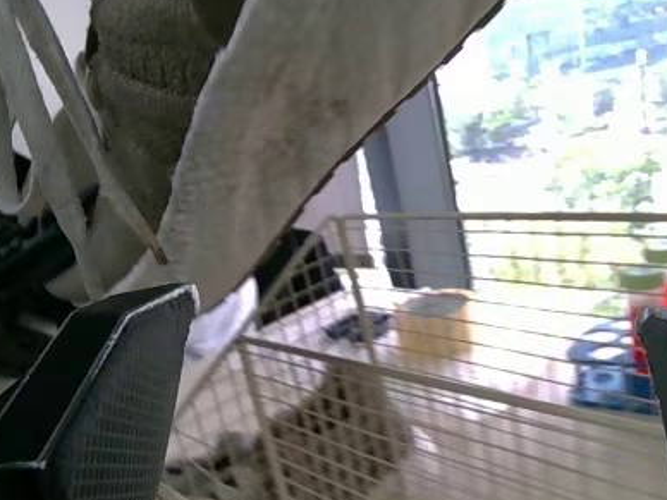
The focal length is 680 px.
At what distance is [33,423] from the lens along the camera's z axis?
65 millimetres

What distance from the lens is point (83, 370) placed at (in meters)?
0.071

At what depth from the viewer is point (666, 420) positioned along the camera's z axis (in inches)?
3.56

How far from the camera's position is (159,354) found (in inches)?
3.56

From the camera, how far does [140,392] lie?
0.081 meters

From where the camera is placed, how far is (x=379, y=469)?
0.437 metres

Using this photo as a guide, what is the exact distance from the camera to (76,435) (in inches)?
2.56
